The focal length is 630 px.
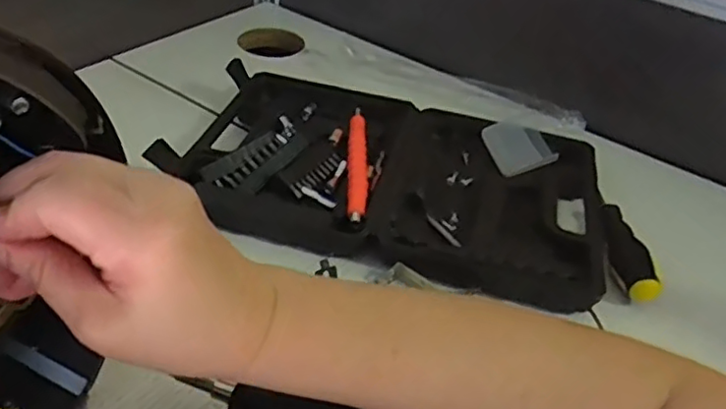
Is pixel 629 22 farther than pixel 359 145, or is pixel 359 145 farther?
pixel 629 22

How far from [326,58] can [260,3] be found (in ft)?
0.607

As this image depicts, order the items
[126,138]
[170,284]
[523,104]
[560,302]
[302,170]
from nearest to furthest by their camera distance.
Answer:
[170,284]
[560,302]
[302,170]
[126,138]
[523,104]

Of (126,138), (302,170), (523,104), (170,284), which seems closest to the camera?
(170,284)

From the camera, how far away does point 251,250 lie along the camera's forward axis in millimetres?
479

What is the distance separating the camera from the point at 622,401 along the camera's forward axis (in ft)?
0.933

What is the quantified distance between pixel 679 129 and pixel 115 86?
0.602 m

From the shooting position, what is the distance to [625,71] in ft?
2.226

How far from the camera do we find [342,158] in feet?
1.818

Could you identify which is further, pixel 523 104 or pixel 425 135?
pixel 523 104

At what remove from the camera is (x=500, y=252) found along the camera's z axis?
1.554 ft

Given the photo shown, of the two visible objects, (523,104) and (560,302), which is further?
(523,104)

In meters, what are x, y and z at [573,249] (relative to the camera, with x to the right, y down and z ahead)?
(0.160, 0.034, 0.479)

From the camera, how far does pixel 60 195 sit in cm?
21.1

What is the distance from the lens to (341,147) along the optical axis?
0.574m

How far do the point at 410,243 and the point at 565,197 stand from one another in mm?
164

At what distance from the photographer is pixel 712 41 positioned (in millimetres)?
571

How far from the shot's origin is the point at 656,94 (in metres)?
0.673

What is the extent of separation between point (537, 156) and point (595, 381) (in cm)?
30.9

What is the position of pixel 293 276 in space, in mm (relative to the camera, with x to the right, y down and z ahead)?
(-31, 32, 283)

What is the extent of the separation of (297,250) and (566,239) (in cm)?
20.7

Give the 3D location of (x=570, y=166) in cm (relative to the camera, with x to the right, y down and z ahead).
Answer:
(18.5, -3.4, 56.3)

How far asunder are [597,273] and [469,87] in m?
0.295
